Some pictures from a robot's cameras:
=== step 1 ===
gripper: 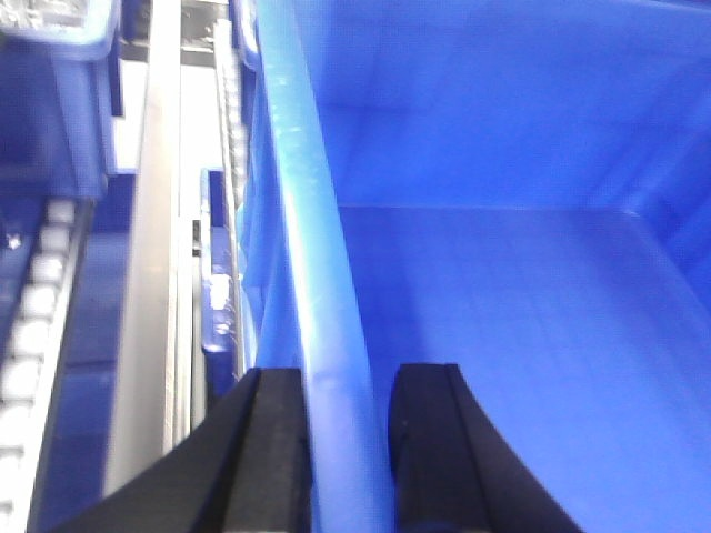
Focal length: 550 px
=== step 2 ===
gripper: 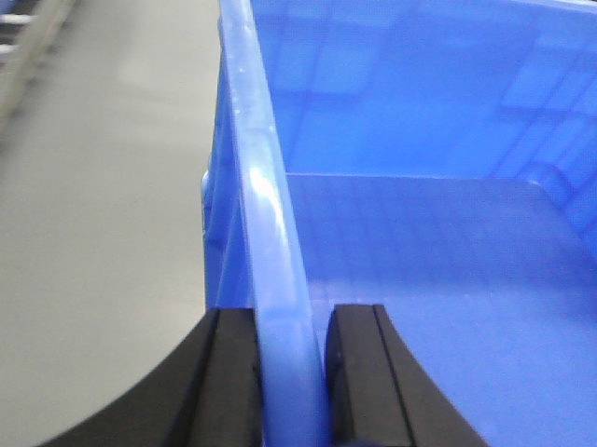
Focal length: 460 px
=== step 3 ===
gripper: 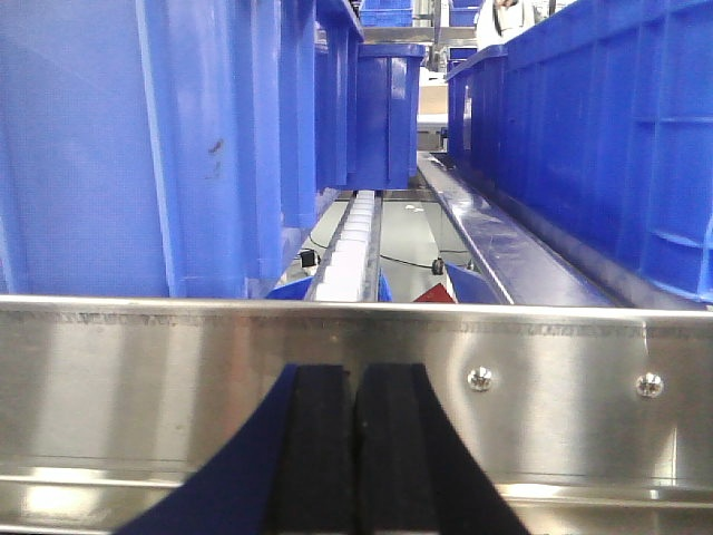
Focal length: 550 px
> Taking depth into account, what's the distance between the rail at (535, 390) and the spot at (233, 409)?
117 mm.
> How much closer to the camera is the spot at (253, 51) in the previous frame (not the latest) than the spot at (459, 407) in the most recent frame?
45 mm.
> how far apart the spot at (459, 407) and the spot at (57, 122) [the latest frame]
185 mm.
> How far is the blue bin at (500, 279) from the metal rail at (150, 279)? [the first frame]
276 mm.
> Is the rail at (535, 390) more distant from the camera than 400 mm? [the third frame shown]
No.
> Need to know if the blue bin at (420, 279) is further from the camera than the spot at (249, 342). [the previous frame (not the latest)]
Yes.
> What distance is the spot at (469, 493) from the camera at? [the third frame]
74 mm.
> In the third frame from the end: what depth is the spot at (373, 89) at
276 mm.
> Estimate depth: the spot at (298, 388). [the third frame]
100 mm.
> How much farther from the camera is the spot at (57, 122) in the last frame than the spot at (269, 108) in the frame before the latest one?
58 mm.
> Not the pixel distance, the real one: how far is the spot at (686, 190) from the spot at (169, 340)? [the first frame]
405 mm.
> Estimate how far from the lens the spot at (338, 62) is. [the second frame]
307 mm.
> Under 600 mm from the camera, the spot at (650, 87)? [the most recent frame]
Yes.
